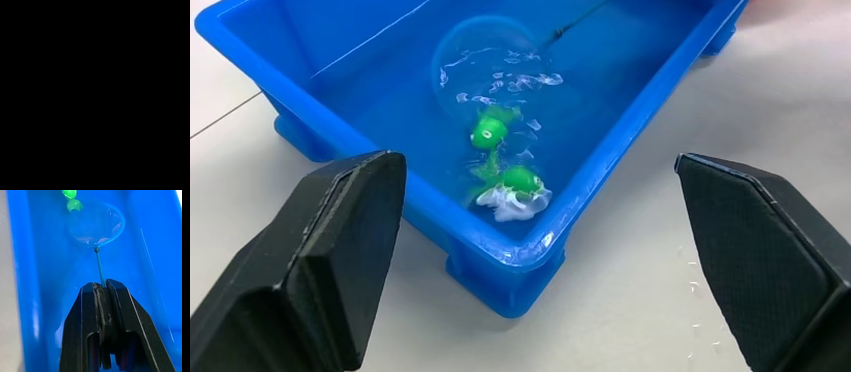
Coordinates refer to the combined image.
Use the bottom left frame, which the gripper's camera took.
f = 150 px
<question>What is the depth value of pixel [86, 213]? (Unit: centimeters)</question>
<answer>17.6 cm from the camera.</answer>
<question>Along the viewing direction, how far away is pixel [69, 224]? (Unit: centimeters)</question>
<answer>The depth is 17.0 cm.</answer>
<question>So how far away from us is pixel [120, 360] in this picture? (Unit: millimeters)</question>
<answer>It's about 63 mm away.</answer>
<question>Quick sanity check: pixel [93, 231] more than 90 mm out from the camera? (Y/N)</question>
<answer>Y</answer>
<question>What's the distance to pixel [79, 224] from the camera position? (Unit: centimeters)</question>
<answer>About 17.0 cm.</answer>
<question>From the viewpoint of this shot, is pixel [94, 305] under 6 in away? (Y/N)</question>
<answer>Y</answer>
